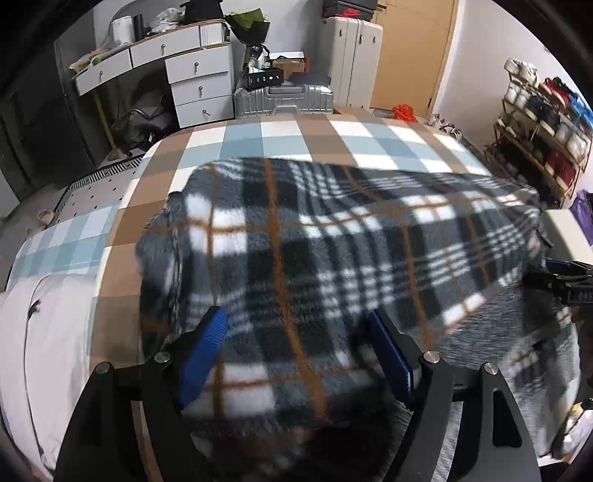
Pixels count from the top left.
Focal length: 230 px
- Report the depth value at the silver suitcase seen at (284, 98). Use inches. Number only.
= 33.1
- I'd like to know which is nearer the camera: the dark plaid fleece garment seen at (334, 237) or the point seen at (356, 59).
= dark plaid fleece garment
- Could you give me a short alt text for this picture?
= A gripper with blue-padded fingers reaches toward a dark plaid fleece on a checked bed.
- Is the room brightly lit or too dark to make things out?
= Bright enough to see clearly.
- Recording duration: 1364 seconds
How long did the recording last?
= The recording lasted 1364 seconds.
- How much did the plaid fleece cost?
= Can't tell from the photo.
